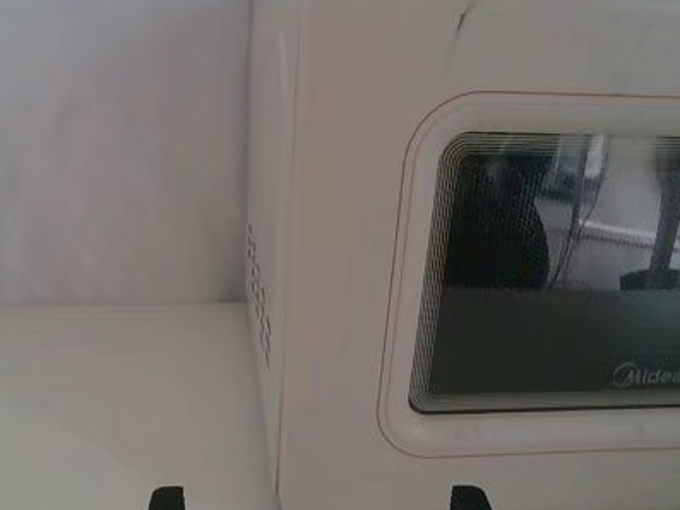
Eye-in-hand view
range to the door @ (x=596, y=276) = 30 centimeters
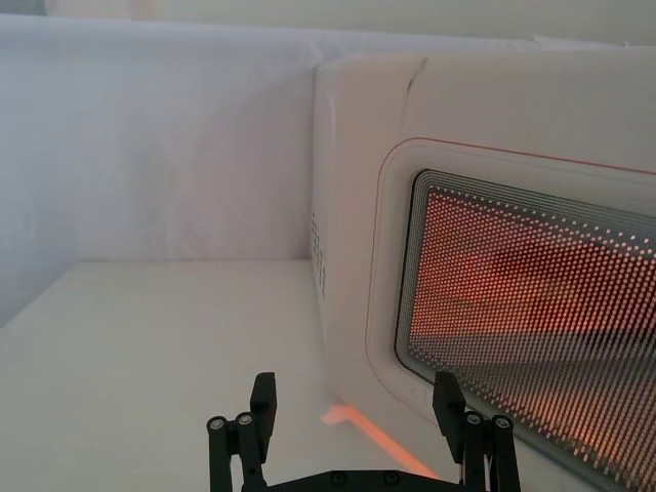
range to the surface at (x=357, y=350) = 30 centimeters
